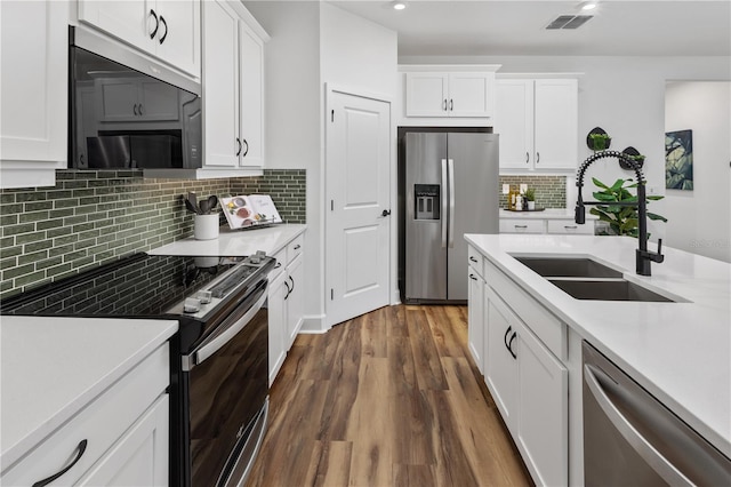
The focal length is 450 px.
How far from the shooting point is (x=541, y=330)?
1514mm

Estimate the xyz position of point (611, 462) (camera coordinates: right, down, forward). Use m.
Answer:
(0.56, 0.50, 1.03)

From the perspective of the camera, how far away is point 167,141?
5.85 ft

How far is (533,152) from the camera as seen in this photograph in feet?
16.1

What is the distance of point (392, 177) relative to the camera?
4.27 m

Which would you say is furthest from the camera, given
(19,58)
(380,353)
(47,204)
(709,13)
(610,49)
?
(610,49)

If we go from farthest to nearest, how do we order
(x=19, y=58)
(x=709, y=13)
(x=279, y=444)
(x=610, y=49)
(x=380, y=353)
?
(x=610, y=49)
(x=709, y=13)
(x=380, y=353)
(x=279, y=444)
(x=19, y=58)

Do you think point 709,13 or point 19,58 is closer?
point 19,58

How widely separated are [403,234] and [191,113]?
10.2ft

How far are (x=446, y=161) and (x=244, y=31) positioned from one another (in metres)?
2.24

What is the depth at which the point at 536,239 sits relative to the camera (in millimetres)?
2770

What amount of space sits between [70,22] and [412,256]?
3.60 meters

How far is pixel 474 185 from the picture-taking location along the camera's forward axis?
4.46m

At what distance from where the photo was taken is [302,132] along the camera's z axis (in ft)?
11.9

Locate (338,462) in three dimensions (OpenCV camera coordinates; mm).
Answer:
(-118, 958, 1958)

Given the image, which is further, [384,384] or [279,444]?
[384,384]

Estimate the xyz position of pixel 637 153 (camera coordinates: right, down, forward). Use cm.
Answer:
(316, -104, 520)

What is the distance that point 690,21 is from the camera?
13.4 ft

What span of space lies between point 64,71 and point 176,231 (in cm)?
156

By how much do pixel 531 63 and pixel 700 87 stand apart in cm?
241

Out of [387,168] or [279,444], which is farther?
[387,168]

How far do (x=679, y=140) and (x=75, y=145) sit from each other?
22.4 feet

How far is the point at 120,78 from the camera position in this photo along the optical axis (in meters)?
1.49
